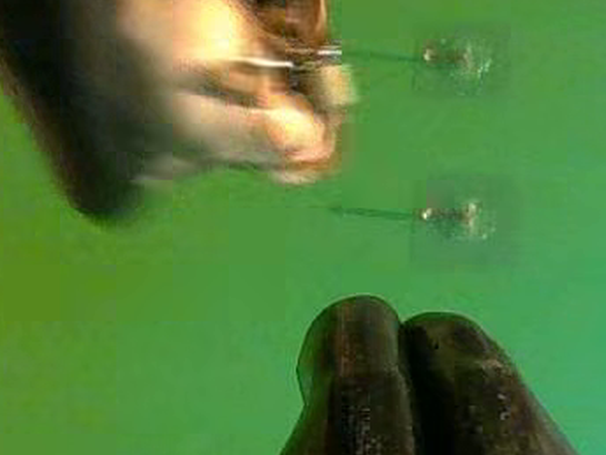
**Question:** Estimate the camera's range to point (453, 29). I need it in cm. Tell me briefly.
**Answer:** Looking through the camera, point (453, 29) is about 44.3 centimetres away.

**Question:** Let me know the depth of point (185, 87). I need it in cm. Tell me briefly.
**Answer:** Point (185, 87) is at a depth of 10.7 centimetres.

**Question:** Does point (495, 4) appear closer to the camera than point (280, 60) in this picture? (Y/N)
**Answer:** N.

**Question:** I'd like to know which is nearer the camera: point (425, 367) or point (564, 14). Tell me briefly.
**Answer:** Comparing point (425, 367) with point (564, 14), the nearer to the camera is point (425, 367).

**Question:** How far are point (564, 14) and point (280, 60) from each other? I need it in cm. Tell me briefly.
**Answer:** The 3D distance between point (564, 14) and point (280, 60) comes to 37.2 centimetres.

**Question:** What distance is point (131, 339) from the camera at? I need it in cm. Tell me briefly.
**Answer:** The range from the camera to point (131, 339) is 37.8 centimetres.

